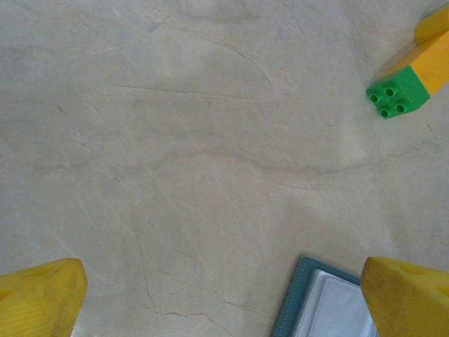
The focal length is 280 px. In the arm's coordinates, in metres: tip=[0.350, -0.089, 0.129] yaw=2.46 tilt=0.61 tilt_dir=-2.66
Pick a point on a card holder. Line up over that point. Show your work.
Card holder: pixel (330, 302)
Where the gripper would land: (181, 233)
Error right in the picture: about 0.114 m
Error up in the picture: about -0.057 m
Picture right, in the arm's axes = (cos(yaw), sin(yaw)) = (cos(2.46), sin(2.46)) = (-0.777, 0.630)
Picture up, in the arm's axes = (-sin(yaw), cos(yaw)) = (-0.630, -0.777)
Move = error right * picture right + error up * picture up = 0.114 * (-0.777, 0.630) + (-0.057) * (-0.630, -0.777) = (-0.053, 0.116) m
Target = tip + move = (0.350, -0.089) + (-0.053, 0.116) = (0.297, 0.027) m
Distance to move = sqrt((-0.053)^2 + 0.116^2) = 0.128 m
Lined up to begin with (within 0.02 m)? 0.128 >= 0.02, so no
